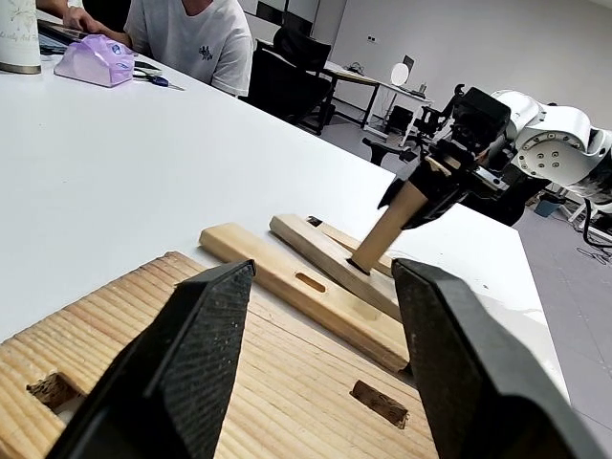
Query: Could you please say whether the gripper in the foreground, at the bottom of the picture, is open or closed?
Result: The foreground gripper is open.
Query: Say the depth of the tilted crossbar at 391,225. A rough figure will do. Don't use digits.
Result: Twenty-eight centimetres
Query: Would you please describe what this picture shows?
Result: A robot arm holds a wooden piece against one of several slotted wooden parts on a white table, with a person seated in the background of an office-like room.
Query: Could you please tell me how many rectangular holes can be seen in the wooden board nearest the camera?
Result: Two rectangular holes can be seen in the nearest board.
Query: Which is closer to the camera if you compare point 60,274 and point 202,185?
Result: Point 60,274
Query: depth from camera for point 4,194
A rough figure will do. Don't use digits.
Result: Twenty-five centimetres
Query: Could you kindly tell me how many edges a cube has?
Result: A cube has twelve edges.
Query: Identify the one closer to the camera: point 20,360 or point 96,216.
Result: Point 20,360
